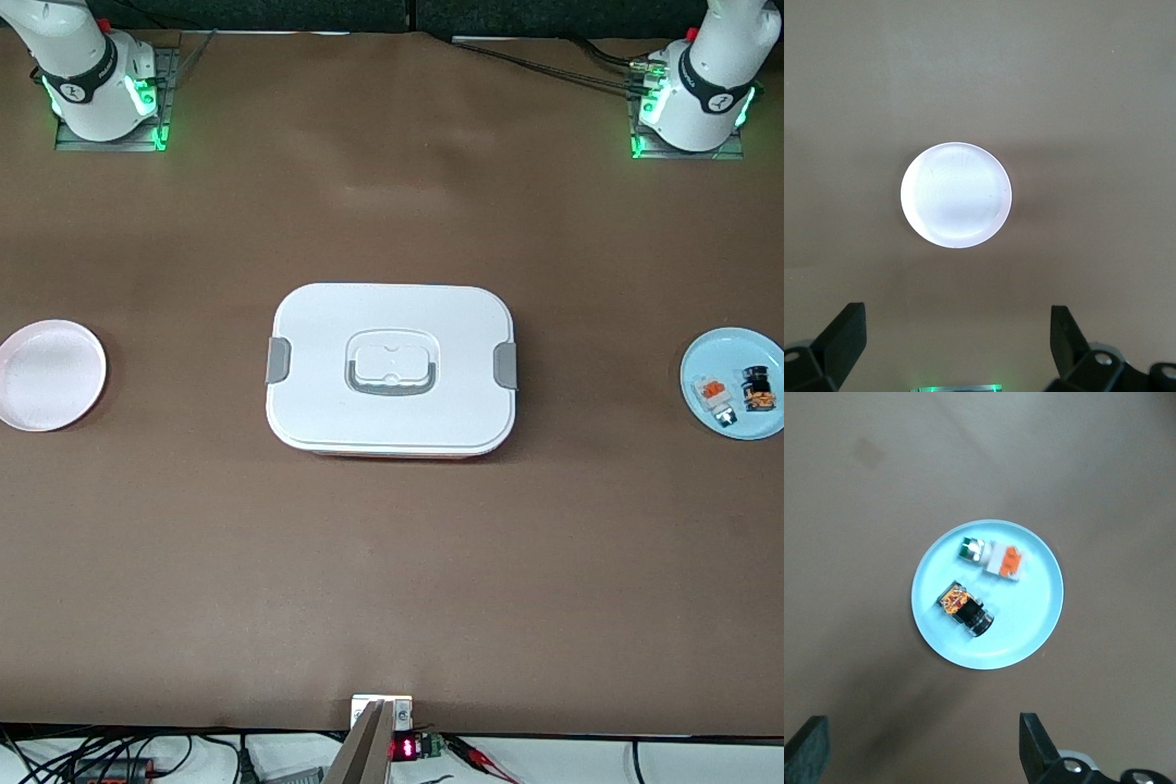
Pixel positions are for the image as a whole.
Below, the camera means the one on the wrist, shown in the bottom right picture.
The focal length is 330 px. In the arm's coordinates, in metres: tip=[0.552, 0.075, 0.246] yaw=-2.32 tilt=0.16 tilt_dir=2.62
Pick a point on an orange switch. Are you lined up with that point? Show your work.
Orange switch: pixel (965, 610)
Spot straight below the gripper: (931, 601)
Error right in the picture ≈ 0.041 m
Error up in the picture ≈ -0.006 m
Picture right, in the arm's axes = (cos(yaw), sin(yaw)) = (cos(-2.32), sin(-2.32)) = (-0.681, -0.732)
Picture up, in the arm's axes = (-sin(yaw), cos(yaw)) = (0.732, -0.681)
Move = error right * picture right + error up * picture up = 0.041 * (-0.681, -0.732) + (-0.006) * (0.732, -0.681) = (-0.032, -0.026) m
Target = tip + move = (0.552, 0.075) + (-0.032, -0.026) = (0.520, 0.049) m
Length of the move = sqrt((-0.032)^2 + (-0.026)^2) = 0.041 m
Lined up (within 0.02 m)? 0.041 >= 0.02, so no
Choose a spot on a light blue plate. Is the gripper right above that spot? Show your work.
Light blue plate: pixel (1031, 633)
Spot straight below the gripper: (931, 601)
Error right in the picture ≈ 0.127 m
Error up in the picture ≈ -0.046 m
Picture right, in the arm's axes = (cos(yaw), sin(yaw)) = (cos(-2.32), sin(-2.32)) = (-0.681, -0.732)
Picture up, in the arm's axes = (-sin(yaw), cos(yaw)) = (0.732, -0.681)
Move = error right * picture right + error up * picture up = 0.127 * (-0.681, -0.732) + (-0.046) * (0.732, -0.681) = (-0.120, -0.062) m
Target = tip + move = (0.552, 0.075) + (-0.120, -0.062) = (0.432, 0.013) m
Length of the move = sqrt((-0.120)^2 + (-0.062)^2) = 0.135 m
Lined up (within 0.02 m)? 0.135 >= 0.02, so no
